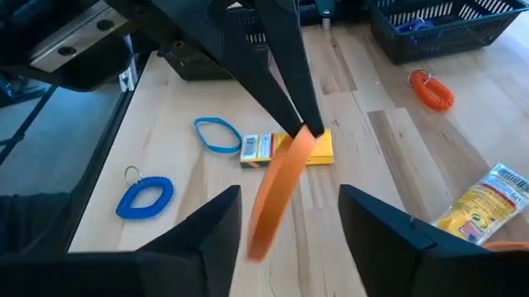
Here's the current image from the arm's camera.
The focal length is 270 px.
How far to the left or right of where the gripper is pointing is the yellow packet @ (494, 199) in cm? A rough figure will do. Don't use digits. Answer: right sixteen centimetres
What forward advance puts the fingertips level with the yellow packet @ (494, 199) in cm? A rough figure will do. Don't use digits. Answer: eight centimetres
